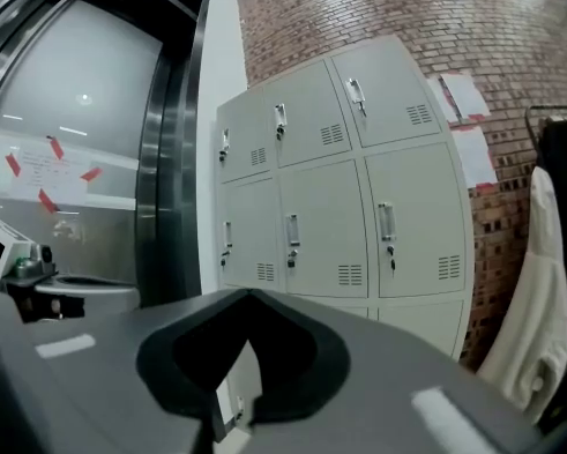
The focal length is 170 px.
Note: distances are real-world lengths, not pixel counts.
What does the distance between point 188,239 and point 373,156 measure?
0.693 metres

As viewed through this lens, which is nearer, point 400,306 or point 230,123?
point 400,306

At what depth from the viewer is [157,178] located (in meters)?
0.667

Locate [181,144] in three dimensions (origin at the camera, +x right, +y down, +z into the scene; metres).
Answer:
(-0.412, -0.332, 0.586)

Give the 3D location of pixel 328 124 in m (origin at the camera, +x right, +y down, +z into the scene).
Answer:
(0.163, -0.341, 0.529)

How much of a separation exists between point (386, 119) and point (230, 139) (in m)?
0.626

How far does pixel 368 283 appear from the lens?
0.494 meters

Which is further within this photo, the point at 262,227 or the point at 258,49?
the point at 258,49

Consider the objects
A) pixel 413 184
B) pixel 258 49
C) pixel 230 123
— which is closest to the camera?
pixel 413 184

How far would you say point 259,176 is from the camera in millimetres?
643

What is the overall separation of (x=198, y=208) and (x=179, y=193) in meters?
0.113

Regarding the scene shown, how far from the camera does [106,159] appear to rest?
0.464m

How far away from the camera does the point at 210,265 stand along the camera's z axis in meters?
0.724

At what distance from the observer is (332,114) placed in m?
0.522

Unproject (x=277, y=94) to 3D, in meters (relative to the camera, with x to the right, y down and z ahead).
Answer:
(-0.007, -0.545, 0.599)

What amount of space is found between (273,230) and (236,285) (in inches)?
11.27

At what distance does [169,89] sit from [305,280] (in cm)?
118.1

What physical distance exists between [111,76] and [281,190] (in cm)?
102.0

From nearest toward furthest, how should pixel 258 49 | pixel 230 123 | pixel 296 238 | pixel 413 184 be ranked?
pixel 413 184
pixel 296 238
pixel 230 123
pixel 258 49

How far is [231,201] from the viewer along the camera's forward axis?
700mm

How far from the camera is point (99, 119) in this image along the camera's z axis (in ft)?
1.343

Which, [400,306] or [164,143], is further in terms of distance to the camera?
[164,143]

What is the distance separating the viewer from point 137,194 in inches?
23.18
